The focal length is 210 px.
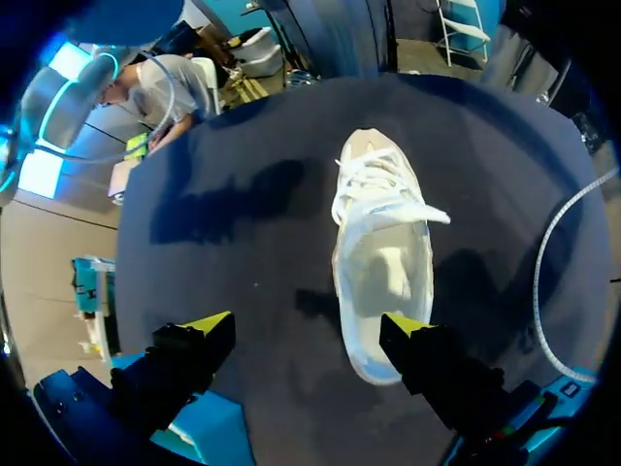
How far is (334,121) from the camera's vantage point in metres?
0.307

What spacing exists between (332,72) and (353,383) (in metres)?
0.851

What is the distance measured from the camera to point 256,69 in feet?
4.635

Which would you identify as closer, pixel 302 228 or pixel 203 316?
pixel 302 228

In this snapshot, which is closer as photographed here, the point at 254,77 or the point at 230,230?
the point at 230,230

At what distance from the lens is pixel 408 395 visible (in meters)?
0.202

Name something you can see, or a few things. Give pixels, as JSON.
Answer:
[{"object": "shoe", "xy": [380, 262]}]

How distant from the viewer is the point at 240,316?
306 millimetres

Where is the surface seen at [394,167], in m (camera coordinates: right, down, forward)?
(0.089, -0.073, 0.191)

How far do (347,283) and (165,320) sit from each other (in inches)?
17.82

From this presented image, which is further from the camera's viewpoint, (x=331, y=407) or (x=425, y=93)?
(x=425, y=93)

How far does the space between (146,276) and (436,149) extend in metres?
0.696

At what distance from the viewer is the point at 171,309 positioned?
36.7cm

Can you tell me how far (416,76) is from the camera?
27.1cm

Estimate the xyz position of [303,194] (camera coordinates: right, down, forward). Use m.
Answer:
(-0.008, -0.064, 0.302)

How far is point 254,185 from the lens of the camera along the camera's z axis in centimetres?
33.4

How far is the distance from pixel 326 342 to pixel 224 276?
19.8 cm

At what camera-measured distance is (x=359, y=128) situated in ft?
0.952
